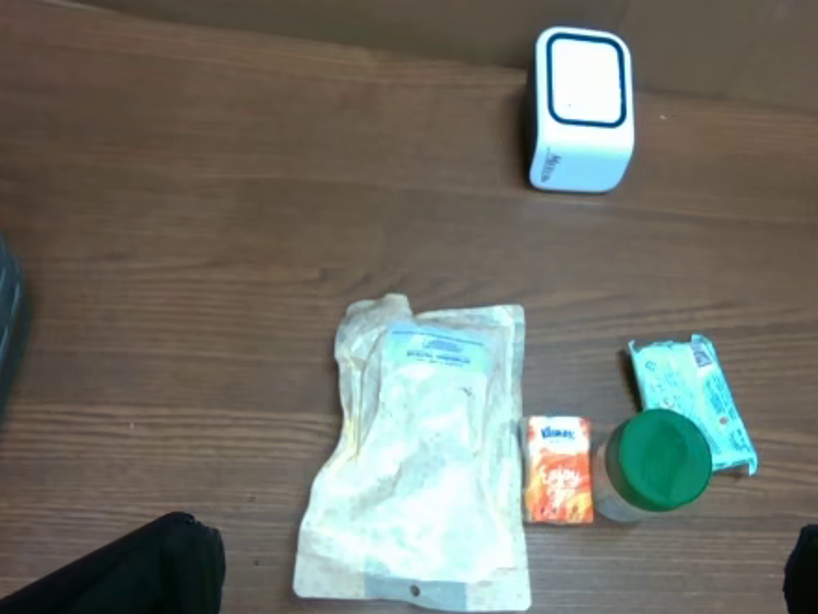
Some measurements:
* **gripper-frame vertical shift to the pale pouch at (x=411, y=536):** Down by 225 mm.
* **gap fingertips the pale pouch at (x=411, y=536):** 328 mm.
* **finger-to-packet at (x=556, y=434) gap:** 351 mm.
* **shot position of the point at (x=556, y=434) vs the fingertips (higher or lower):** Higher.
